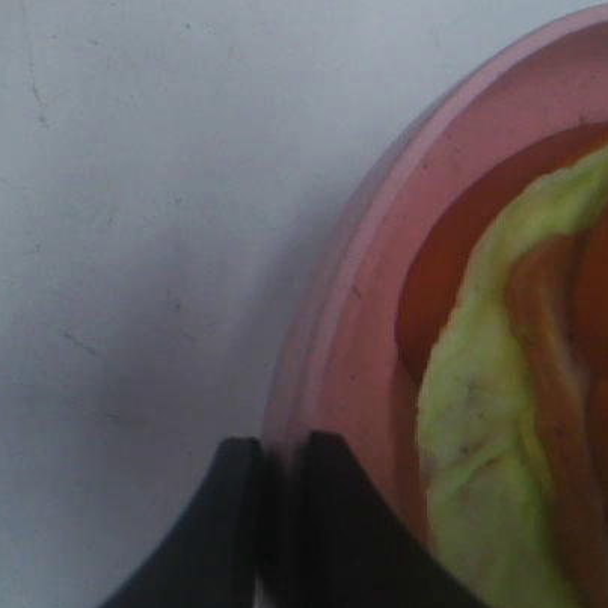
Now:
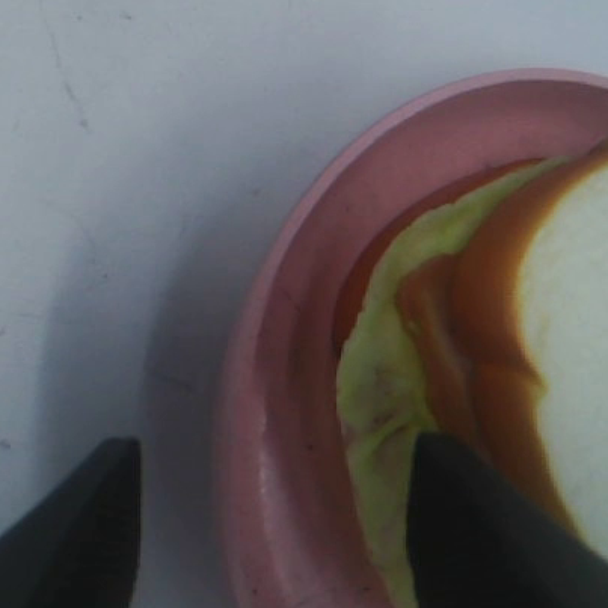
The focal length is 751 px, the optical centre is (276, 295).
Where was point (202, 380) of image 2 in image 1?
[108, 348]
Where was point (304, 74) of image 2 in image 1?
[236, 111]
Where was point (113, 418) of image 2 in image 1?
[26, 366]
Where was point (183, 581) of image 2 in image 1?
[63, 514]
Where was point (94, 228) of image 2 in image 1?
[36, 206]
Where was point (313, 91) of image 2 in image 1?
[241, 126]
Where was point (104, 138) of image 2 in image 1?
[58, 133]
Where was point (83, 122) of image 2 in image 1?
[42, 118]
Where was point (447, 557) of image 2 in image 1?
on the gripper
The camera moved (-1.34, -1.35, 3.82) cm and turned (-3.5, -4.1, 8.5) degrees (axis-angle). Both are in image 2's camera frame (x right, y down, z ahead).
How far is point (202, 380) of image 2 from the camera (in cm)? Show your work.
Match in image 1: (108, 348)
Lens distortion: small
With the camera's turn undone = (108, 348) rotated by (3.5, 4.1, -8.5) degrees = (170, 322)
Disparity in y = 322 - 380 = -58 px
Pixels from centre = 322 - 295 = 27 px
Depth = (focal length * move down - pixels from centre * move ahead) / disparity = (751 * (-1.35) - 27 * 3.82) / (-58) = (-1013.85 - 103.14) / (-58) = -1116.99 / (-58) = 19.3 cm
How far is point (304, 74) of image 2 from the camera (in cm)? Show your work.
Match in image 1: (236, 111)
Lens distortion: small
With the camera's turn undone = (236, 111) rotated by (3.5, 4.1, -8.5) degrees = (259, 66)
Disparity in x = 259 - 304 = -45 px
Pixels from centre = 259 - 276 = -17 px
Depth = (focal length * move right - pixels from centre * move ahead) / disparity = (751 * (-1.34) - (-17) * 3.82) / (-45) = (-1006.34 - (-64.94)) / (-45) = -941.4 / (-45) = 20.9 cm
